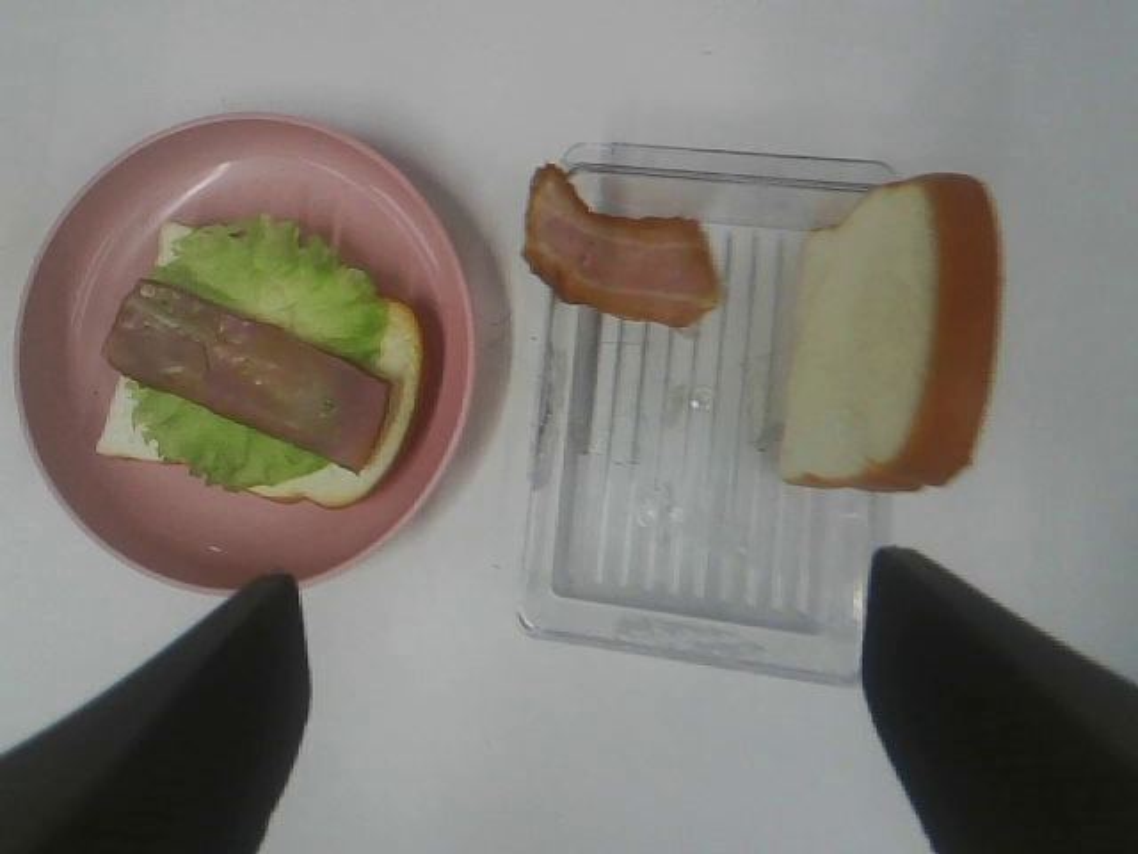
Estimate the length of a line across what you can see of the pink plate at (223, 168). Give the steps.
Actual size ≈ 20.2 cm
Opposite edges: (18, 374), (472, 326)
Size in the image = √((472 − 18)² + (374 − 326)²) = 457 px
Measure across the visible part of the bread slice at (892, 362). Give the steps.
Actual size ≈ 9.6 cm
Opposite edges: (878, 487), (913, 178)
Size in the image = √((913 − 878)² + (487 − 178)²) = 311 px
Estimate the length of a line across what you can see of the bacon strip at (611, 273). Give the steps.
Actual size ≈ 4.3 cm
Opposite edges: (598, 308), (633, 219)
Size in the image = √((633 − 598)² + (308 − 219)²) = 96 px
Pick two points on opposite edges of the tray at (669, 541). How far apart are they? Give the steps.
Actual size ≈ 21.2 cm
Opposite edges: (693, 658), (731, 152)
Size in the image = √((731 − 693)² + (658 − 152)²) = 507 px
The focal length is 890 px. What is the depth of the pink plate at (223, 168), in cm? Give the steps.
Distance from the camera = focal length × actual size / size in the image = 890 × 20.2 / 457 = 39.3 cm
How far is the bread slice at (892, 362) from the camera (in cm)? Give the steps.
Distance from the camera = focal length × actual size / size in the image = 890 × 9.6 / 311 = 27.5 cm
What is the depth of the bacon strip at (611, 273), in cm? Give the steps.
Distance from the camera = focal length × actual size / size in the image = 890 × 4.3 / 96 = 39.9 cm
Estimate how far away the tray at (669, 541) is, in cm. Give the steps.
Distance from the camera = focal length × actual size / size in the image = 890 × 21.2 / 507 = 37.2 cm
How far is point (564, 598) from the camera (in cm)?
38.9
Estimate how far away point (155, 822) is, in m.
0.08
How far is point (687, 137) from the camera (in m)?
0.40
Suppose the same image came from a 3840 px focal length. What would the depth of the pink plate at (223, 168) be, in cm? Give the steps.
Distance from the camera = focal length × actual size / size in the image = 3840 × 20.2 / 457 = 169.7 cm
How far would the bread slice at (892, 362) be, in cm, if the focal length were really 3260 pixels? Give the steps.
Distance from the camera = focal length × actual size / size in the image = 3260 × 9.6 / 311 = 100.6 cm
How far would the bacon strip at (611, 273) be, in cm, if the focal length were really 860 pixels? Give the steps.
Distance from the camera = focal length × actual size / size in the image = 860 × 4.3 / 96 = 38.5 cm
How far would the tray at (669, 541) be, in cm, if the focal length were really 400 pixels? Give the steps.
Distance from the camera = focal length × actual size / size in the image = 400 × 21.2 / 507 = 16.7 cm
